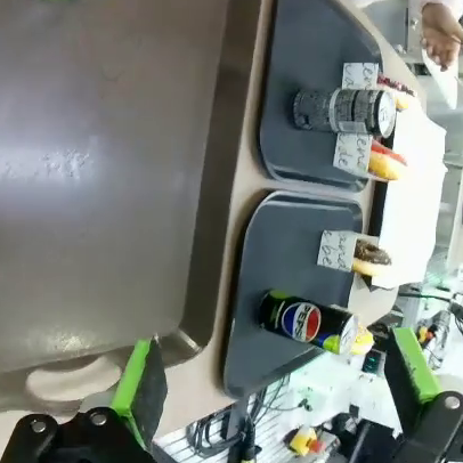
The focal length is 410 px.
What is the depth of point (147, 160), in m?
0.32
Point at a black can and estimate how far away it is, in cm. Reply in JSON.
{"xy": [329, 327], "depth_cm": 45.3}
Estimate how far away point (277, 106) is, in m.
0.45
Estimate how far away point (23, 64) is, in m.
0.22
